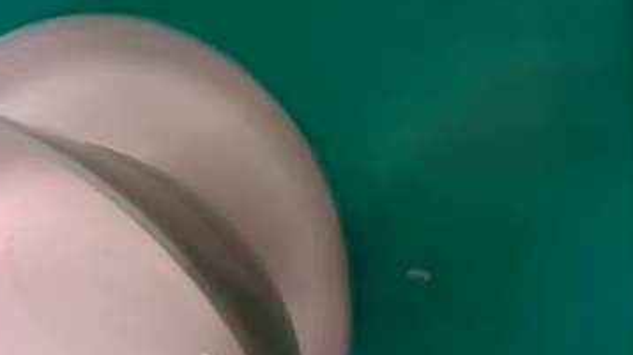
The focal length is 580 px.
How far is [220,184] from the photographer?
0.618 ft

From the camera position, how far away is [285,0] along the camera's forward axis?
0.199m

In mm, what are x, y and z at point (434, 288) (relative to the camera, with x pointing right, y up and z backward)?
(38, -36, -183)

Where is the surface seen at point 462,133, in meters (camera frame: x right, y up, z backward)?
(0.046, 0.014, -0.184)

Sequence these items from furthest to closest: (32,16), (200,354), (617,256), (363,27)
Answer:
(32,16) > (363,27) > (617,256) > (200,354)

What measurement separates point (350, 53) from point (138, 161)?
7.9cm

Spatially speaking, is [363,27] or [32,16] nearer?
[363,27]

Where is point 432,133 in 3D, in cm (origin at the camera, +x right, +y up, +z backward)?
(3.7, 1.4, -18.6)

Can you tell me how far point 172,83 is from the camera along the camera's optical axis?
19.3 centimetres

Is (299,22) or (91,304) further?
(299,22)

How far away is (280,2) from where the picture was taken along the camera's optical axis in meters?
0.200

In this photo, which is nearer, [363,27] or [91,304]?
[91,304]

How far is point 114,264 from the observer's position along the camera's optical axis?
142 mm

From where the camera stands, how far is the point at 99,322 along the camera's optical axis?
5.61 inches

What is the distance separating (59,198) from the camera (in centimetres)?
14.3

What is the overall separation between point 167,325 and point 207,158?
0.066 meters

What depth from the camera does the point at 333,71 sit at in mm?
194

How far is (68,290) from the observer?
144mm

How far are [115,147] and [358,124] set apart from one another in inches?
3.24

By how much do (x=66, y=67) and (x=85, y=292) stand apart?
91 millimetres

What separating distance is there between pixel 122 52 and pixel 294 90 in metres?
0.059

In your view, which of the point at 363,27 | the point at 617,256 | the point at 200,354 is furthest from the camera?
the point at 363,27

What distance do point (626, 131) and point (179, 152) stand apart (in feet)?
0.458
